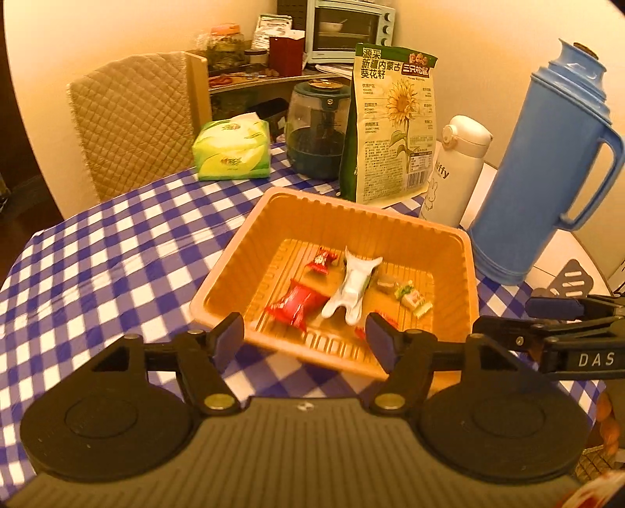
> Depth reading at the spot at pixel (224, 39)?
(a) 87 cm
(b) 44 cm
a
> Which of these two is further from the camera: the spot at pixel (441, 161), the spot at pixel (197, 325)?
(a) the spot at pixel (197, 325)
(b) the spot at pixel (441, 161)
b
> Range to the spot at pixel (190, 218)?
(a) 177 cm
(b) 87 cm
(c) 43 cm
c
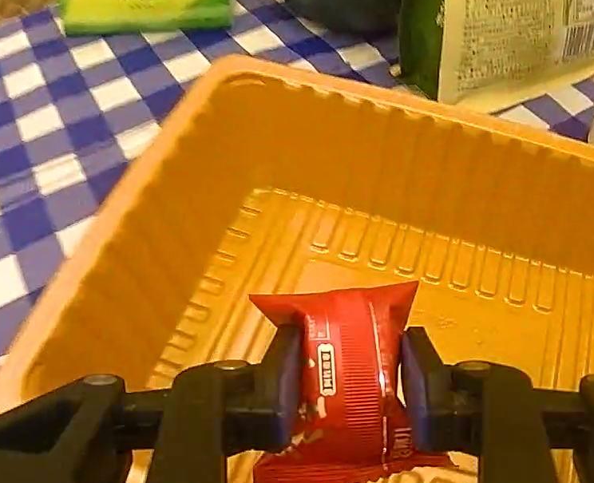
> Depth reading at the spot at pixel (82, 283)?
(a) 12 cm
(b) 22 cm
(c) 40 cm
b
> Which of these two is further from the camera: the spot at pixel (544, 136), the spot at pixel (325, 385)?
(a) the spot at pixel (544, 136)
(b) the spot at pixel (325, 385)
a
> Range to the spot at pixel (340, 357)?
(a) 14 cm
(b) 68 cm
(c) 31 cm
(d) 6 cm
a
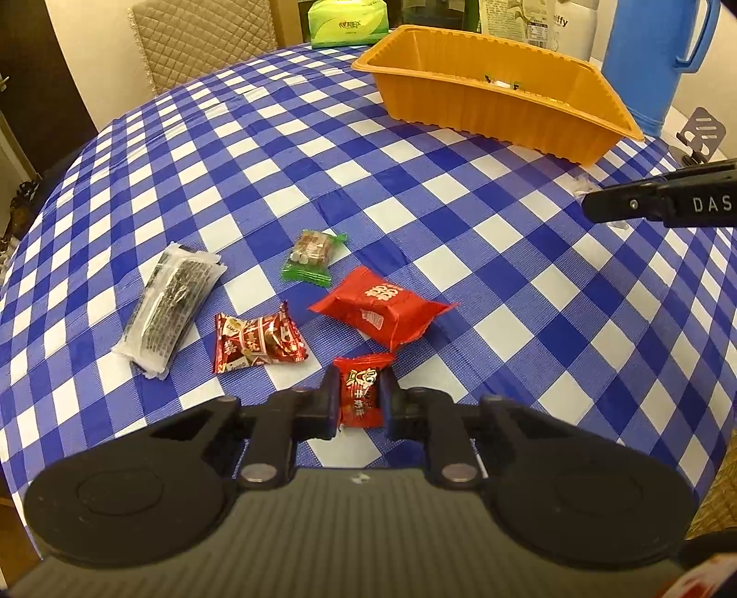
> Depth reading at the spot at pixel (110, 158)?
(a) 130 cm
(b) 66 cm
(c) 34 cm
c
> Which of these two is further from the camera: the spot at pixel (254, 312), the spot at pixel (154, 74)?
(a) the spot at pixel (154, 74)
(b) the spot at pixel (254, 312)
a
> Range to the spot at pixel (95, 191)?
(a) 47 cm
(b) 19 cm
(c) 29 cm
c
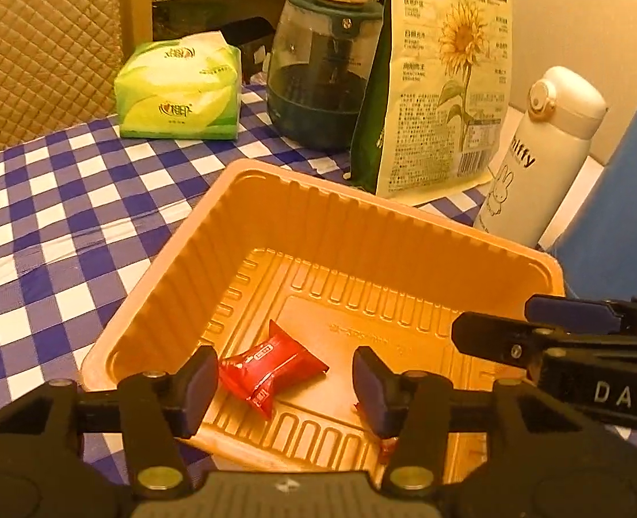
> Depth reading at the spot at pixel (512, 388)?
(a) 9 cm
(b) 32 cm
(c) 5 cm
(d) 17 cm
a
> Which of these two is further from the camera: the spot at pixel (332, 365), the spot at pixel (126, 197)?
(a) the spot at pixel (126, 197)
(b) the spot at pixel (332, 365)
a
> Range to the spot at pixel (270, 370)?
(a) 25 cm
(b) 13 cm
a
